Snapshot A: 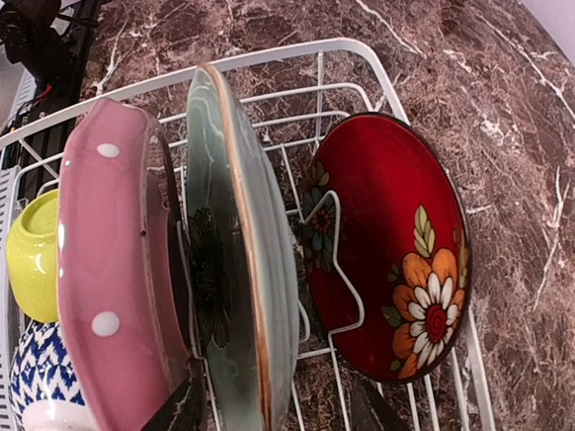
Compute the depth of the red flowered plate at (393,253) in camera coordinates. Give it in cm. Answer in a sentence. From the lens, the red flowered plate at (393,253) is about 18.2 centimeters away.
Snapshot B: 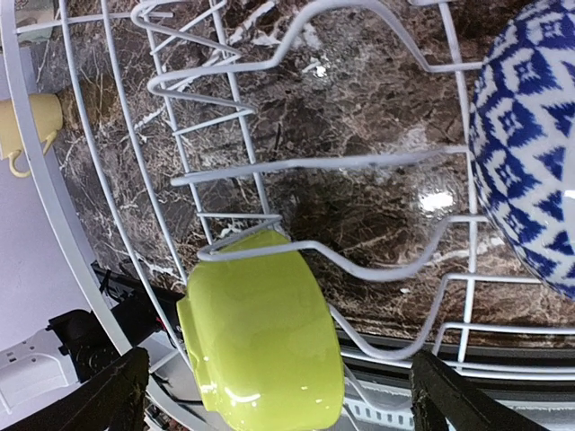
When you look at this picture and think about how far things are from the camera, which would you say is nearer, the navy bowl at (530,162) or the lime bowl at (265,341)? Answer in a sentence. When the navy bowl at (530,162) and the lime bowl at (265,341) are compared by distance to the camera, the closer is the navy bowl.
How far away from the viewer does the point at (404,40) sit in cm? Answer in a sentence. The camera is separated from the point at (404,40) by 11.7 centimeters.
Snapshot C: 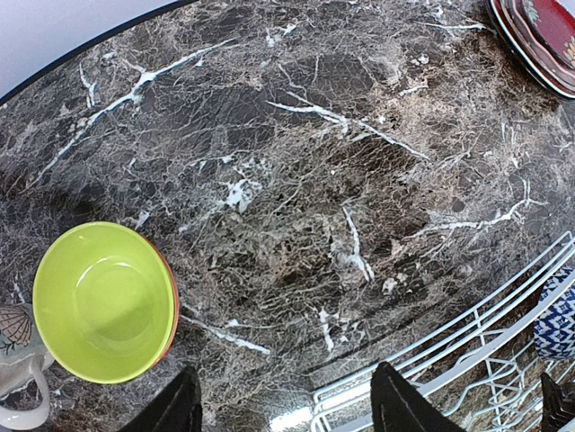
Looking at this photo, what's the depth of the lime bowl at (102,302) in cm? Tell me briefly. The lime bowl at (102,302) sits 21.3 centimeters from the camera.
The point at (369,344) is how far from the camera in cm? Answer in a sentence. The camera sees the point at (369,344) at a depth of 25.9 centimeters.
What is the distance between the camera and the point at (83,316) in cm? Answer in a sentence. Measured from the camera, the point at (83,316) is 20.6 centimeters away.
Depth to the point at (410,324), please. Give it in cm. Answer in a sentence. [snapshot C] The distance between the lens and the point at (410,324) is 26.3 centimeters.
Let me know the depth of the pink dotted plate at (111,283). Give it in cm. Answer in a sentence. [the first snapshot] From where the picture was taken, the pink dotted plate at (111,283) is about 8.2 centimeters away.
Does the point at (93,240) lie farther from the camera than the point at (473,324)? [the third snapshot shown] no
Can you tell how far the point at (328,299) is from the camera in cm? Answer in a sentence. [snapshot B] Measured from the camera, the point at (328,299) is 21.0 centimeters away.
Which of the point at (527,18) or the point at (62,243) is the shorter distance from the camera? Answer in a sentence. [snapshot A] Between the point at (527,18) and the point at (62,243), the one that comes first in depth is the point at (62,243).
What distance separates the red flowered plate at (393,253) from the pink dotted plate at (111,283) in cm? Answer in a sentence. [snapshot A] The Euclidean distance from the red flowered plate at (393,253) to the pink dotted plate at (111,283) measures 14.6 centimeters.
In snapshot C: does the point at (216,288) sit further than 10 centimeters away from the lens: yes
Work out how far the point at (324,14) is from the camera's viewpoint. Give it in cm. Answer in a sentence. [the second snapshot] The camera sees the point at (324,14) at a depth of 13.1 centimeters.
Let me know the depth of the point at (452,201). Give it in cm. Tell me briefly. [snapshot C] The point at (452,201) is at a depth of 28.0 centimeters.
